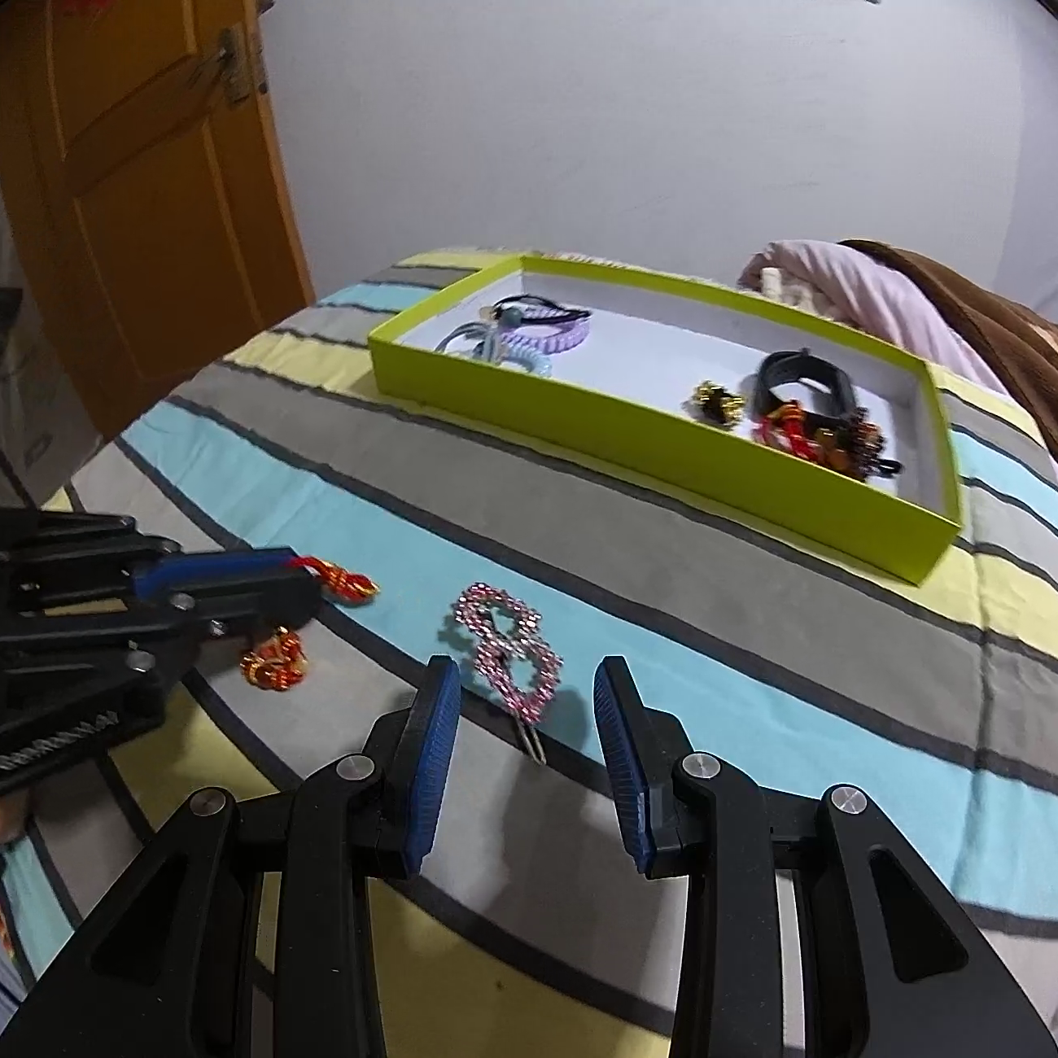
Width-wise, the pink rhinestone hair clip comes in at two centimetres.
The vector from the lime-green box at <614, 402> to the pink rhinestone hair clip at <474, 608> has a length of nine centimetres.
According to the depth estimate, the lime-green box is eighteen centimetres from the camera.
